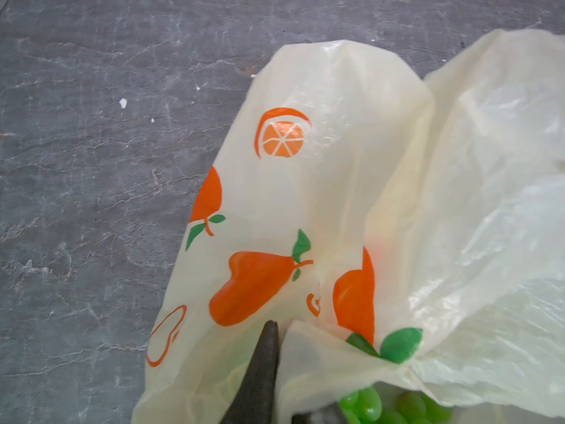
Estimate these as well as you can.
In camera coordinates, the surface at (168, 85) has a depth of 9.2 inches.
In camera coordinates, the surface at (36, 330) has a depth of 7.0 inches.
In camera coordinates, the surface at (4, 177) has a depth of 8.0 inches.
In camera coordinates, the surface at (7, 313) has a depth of 7.1 inches.
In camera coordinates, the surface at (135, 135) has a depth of 8.6 inches.
